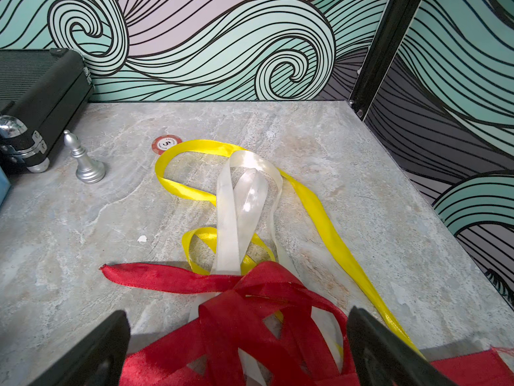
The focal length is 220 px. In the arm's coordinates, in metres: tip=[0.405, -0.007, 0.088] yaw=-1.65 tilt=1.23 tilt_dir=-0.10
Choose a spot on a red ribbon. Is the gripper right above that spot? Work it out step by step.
Red ribbon: at (228, 328)
Where the gripper would land: (227, 355)
Error right in the image ~ 0.000 m
Error up in the image ~ 0.013 m
Image right, in the arm's axes = (cos(yaw), sin(yaw)) = (cos(-1.65), sin(-1.65)) = (-0.079, -0.997)
Image up, in the arm's axes = (-sin(yaw), cos(yaw)) = (0.997, -0.079)
Move = error right * image right + error up * image up = 0.000 * (-0.079, -0.997) + 0.013 * (0.997, -0.079) = (0.013, -0.001) m
New position = tip + move = (0.405, -0.007) + (0.013, -0.001) = (0.418, -0.008) m
Length of the move = sqrt(0.013**2 + (-0.001)**2) = 0.013 m
Lined up (within 0.02 m)? 0.013 < 0.02, so yes
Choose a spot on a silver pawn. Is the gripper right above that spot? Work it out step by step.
Silver pawn: at (91, 170)
Where the gripper would land: (227, 355)
Error right in the image ~ -0.159 m
Error up in the image ~ 0.161 m
Image right, in the arm's axes = (cos(yaw), sin(yaw)) = (cos(-1.65), sin(-1.65)) = (-0.079, -0.997)
Image up, in the arm's axes = (-sin(yaw), cos(yaw)) = (0.997, -0.079)
Move = error right * image right + error up * image up = -0.159 * (-0.079, -0.997) + 0.161 * (0.997, -0.079) = (0.173, 0.146) m
New position = tip + move = (0.405, -0.007) + (0.173, 0.146) = (0.578, 0.139) m
Length of the move = sqrt(0.173**2 + 0.146**2) = 0.226 m
Lined up (within 0.02 m)? 0.226 >= 0.02, so no
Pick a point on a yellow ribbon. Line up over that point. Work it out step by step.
Yellow ribbon: at (212, 147)
Where the gripper would land: (227, 355)
Error right in the image ~ -0.026 m
Error up in the image ~ 0.223 m
Image right, in the arm's axes = (cos(yaw), sin(yaw)) = (cos(-1.65), sin(-1.65)) = (-0.079, -0.997)
Image up, in the arm's axes = (-sin(yaw), cos(yaw)) = (0.997, -0.079)
Move = error right * image right + error up * image up = -0.026 * (-0.079, -0.997) + 0.223 * (0.997, -0.079) = (0.224, 0.008) m
New position = tip + move = (0.405, -0.007) + (0.224, 0.008) = (0.629, 0.001) m
Length of the move = sqrt(0.224**2 + 0.008**2) = 0.224 m
Lined up already (within 0.02 m)? 0.224 >= 0.02, so no
